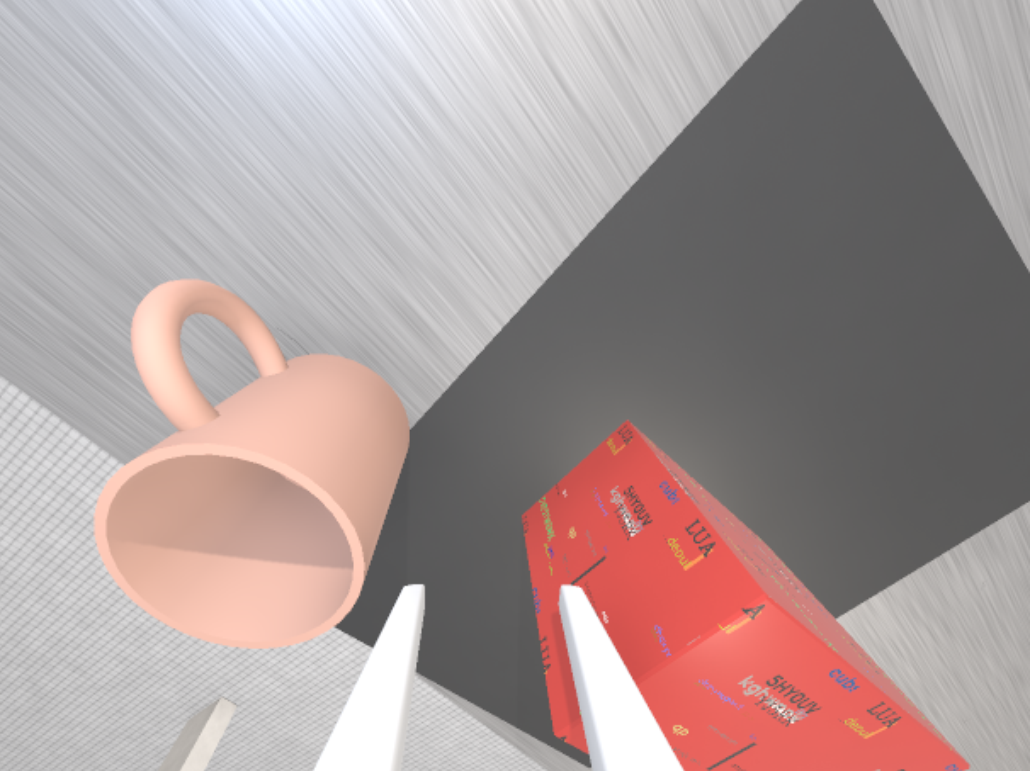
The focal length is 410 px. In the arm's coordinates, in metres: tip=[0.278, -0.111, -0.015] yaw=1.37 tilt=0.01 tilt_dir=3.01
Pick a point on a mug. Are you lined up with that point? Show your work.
Mug: at (240, 517)
Spot straight below the gripper: (488, 467)
Gap right in the picture ≈ -0.096 m
Gap up in the picture ≈ -0.002 m
Picture right, in the arm's axes = (cos(yaw), sin(yaw)) = (cos(1.37), sin(1.37)) = (0.199, 0.980)
Picture up, in the arm's axes = (-sin(yaw), cos(yaw)) = (-0.980, 0.199)
Move = gap right × picture right + gap up × picture up = -0.096 × (0.199, 0.980) + (-0.002) × (-0.980, 0.199) = (-0.017, -0.094) m
New position = tip + move = (0.278, -0.111) + (-0.017, -0.094) = (0.261, -0.205) m
Distance to move = √((-0.017)² + (-0.094)²) = 0.096 m
Lined up (within 0.02 m)? 0.096 ≥ 0.02, so no
